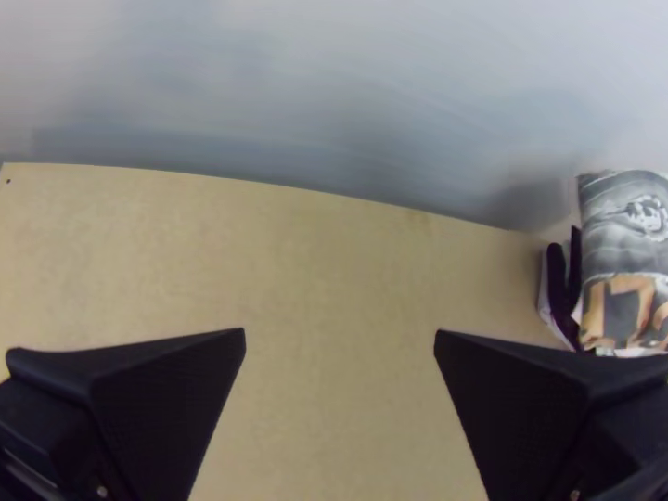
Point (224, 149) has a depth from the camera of 48 centimeters.
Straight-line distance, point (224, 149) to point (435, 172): 38 centimeters.
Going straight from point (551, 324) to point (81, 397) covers 67 centimeters.
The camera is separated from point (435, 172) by 58 centimeters.
